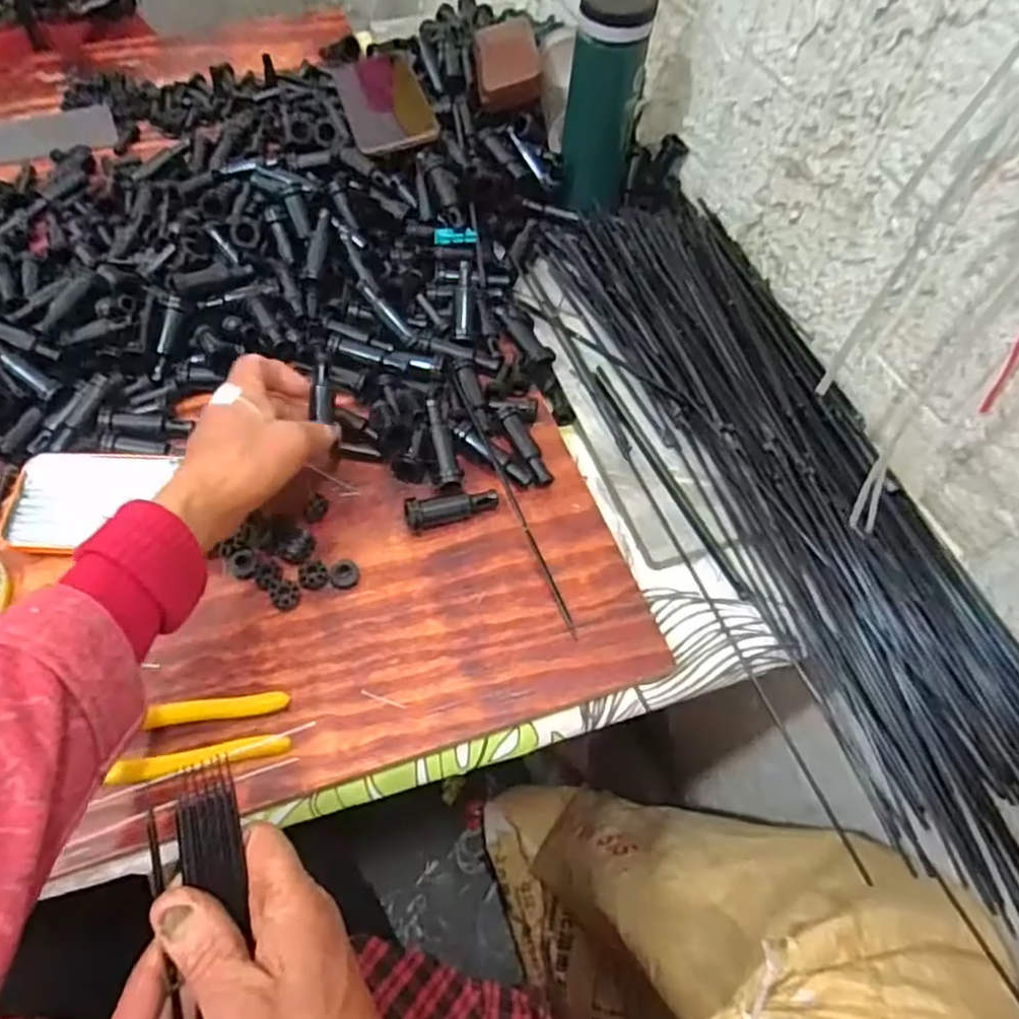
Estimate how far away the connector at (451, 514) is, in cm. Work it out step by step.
Opposite edges: (404, 515), (498, 504)
Physical span ≈ 6.7 cm
Span in pixels = √((498 − 404)² + (515 − 504)²) = 95 px
Focal length ≈ 690 px
Distance = focal length × physical span / span in pixels = 690 × 6.7 / 95 = 48.7 cm
